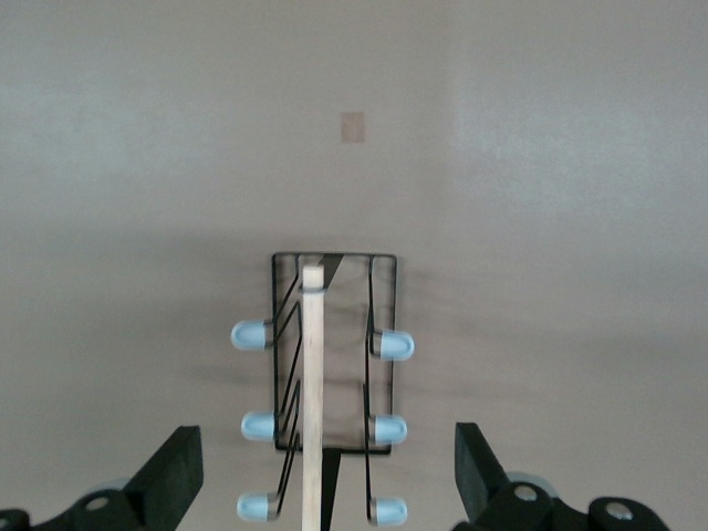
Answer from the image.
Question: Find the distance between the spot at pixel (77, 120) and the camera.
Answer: 440 mm

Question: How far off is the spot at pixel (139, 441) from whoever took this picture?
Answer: 500 mm

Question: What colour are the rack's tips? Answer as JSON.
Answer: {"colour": "light blue"}

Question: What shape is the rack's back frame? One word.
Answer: Rectangular

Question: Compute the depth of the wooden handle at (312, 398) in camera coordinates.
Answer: 291 mm

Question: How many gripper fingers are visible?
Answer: Two fingers

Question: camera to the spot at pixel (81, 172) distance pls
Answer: 449 mm

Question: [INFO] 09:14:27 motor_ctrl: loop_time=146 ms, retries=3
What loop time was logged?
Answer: The logged loop time was 146 ms.

